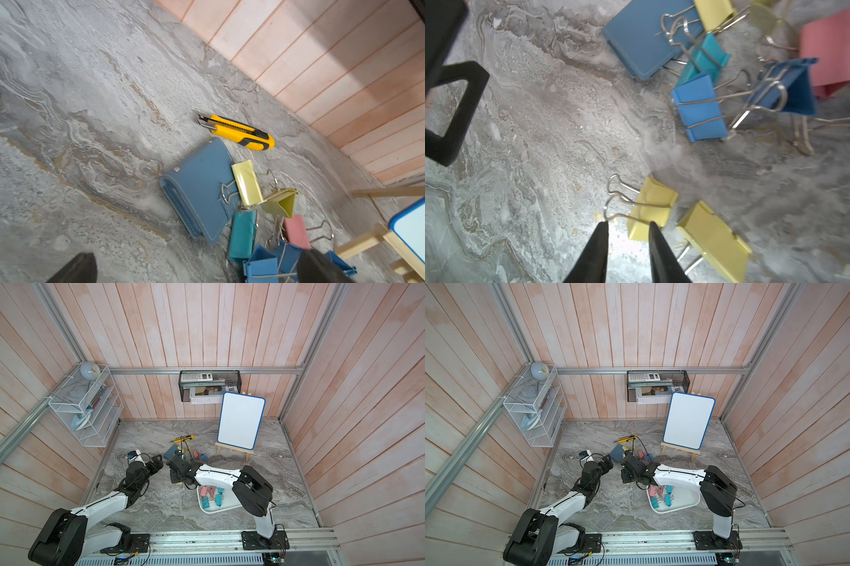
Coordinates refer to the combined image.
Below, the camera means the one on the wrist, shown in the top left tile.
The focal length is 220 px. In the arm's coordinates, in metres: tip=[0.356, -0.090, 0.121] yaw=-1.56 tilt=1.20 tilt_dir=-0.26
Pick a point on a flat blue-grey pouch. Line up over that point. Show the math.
Flat blue-grey pouch: pixel (197, 191)
Spot straight below the gripper: (116, 280)
Error right in the image ≈ 0.059 m
Error up in the image ≈ 0.073 m
Image right, in the arm's axes = (cos(yaw), sin(yaw)) = (cos(-1.56), sin(-1.56)) = (0.011, -1.000)
Image up, in the arm's axes = (-sin(yaw), cos(yaw)) = (1.000, 0.011)
Move = error right × image right + error up × image up = 0.059 × (0.011, -1.000) + 0.073 × (1.000, 0.011) = (0.074, -0.058) m
New position = tip + move = (0.356, -0.090) + (0.074, -0.058) = (0.430, -0.148) m
Distance to move = √(0.074² + (-0.058)²) = 0.094 m
Lined up already (within 0.02 m)? 0.094 ≥ 0.02, so no
